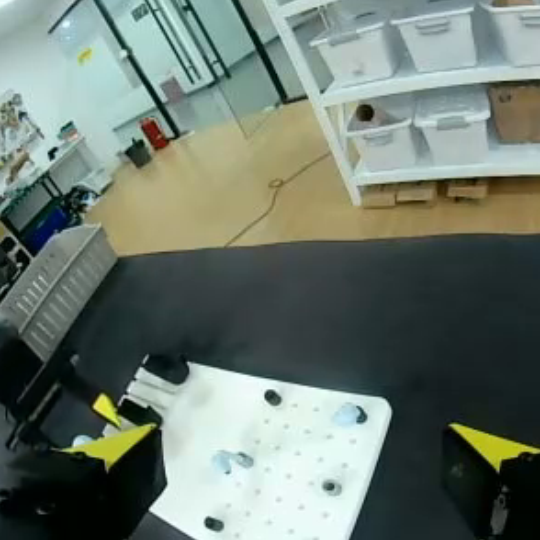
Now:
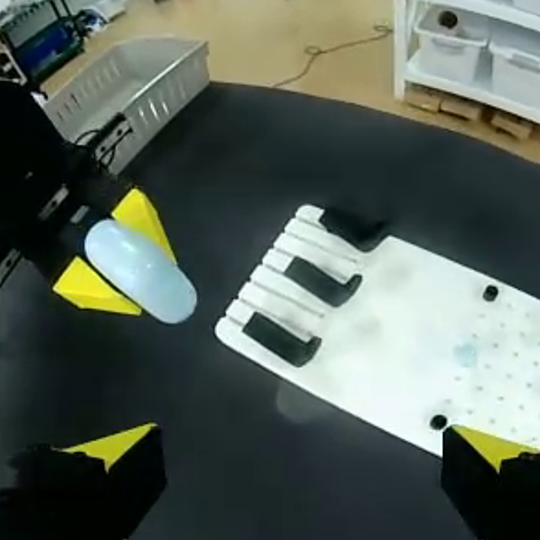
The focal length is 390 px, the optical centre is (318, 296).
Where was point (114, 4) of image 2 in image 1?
[101, 176]
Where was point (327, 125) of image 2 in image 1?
[182, 277]
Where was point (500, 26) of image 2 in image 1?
[422, 96]
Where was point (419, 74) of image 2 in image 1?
[369, 174]
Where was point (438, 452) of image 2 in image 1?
out of view
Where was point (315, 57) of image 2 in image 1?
[278, 190]
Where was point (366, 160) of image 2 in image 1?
[202, 301]
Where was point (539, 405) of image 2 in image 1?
[320, 501]
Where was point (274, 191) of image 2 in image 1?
[138, 347]
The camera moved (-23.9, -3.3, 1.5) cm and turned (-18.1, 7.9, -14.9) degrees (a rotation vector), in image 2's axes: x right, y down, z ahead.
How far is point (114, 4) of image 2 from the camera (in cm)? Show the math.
In image 1: (101, 176)
Lens distortion: too large to triangulate
Depth ≈ 282.3 cm
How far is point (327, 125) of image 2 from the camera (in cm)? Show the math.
In image 1: (182, 277)
Lens distortion: too large to triangulate
Depth ≈ 44.5 cm
